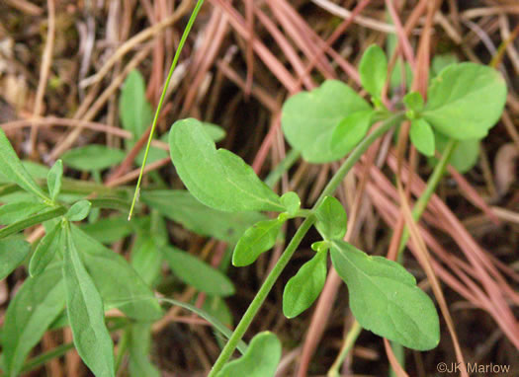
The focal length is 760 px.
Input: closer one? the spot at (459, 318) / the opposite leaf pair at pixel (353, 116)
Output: opposite leaf pair at pixel (353, 116)
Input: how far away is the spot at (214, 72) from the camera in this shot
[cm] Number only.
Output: 21.6
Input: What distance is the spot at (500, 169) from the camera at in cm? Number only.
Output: 20.4
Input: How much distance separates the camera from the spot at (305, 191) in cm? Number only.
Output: 21.4
